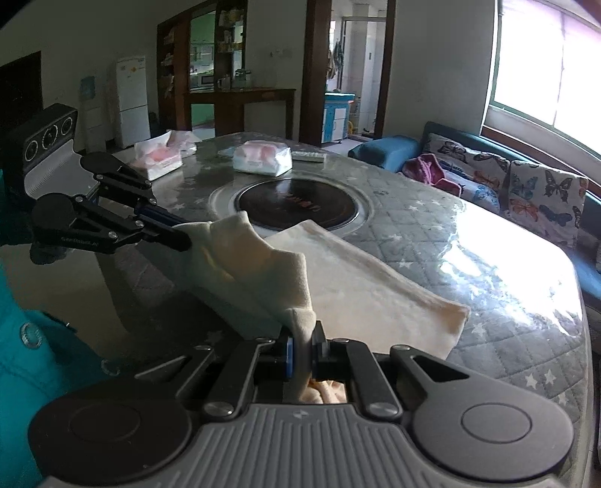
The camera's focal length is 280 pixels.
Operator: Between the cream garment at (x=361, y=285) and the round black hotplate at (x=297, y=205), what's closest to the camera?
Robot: the cream garment
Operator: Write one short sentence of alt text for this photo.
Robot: Grippers handle a cream cloth on a quilted grey tabletop in a room with a blue sofa by a bright window.
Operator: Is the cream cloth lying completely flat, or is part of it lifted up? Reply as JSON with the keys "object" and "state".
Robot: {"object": "cream cloth", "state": "partly lifted"}
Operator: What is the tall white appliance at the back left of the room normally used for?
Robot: It looks like a refrigerator, which is used to keep food and drinks cold.
